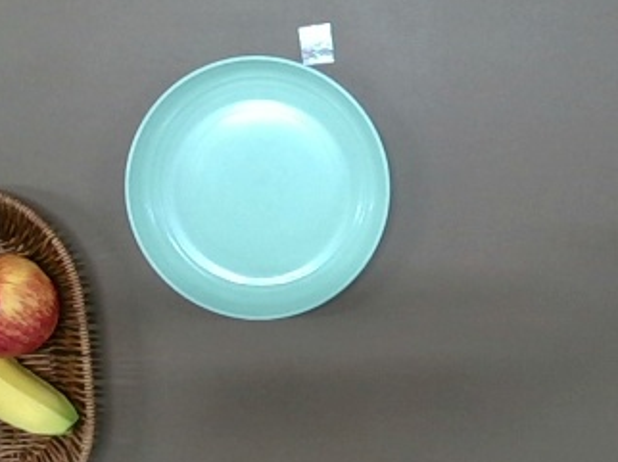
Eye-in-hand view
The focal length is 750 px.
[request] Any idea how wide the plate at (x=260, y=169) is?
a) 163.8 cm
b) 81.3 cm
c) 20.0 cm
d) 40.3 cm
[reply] c) 20.0 cm
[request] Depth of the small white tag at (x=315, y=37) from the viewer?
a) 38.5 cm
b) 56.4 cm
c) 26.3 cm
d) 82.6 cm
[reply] b) 56.4 cm
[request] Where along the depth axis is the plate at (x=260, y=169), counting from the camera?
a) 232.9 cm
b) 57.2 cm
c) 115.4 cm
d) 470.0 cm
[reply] b) 57.2 cm
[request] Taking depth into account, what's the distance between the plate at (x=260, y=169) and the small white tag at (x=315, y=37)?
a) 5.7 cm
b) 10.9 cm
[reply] b) 10.9 cm
